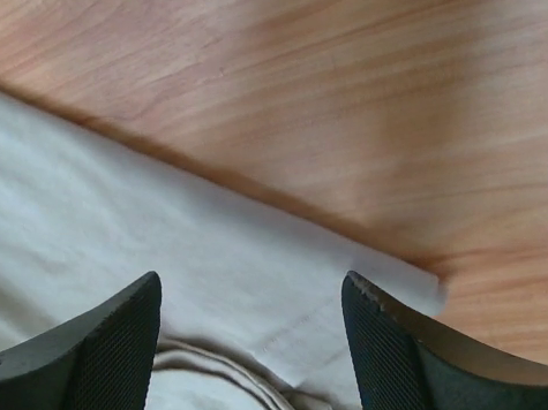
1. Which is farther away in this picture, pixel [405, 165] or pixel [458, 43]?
pixel [405, 165]
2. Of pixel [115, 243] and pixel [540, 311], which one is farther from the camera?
pixel [115, 243]
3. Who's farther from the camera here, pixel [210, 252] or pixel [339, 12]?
pixel [210, 252]
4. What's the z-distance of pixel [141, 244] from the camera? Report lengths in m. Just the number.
0.188
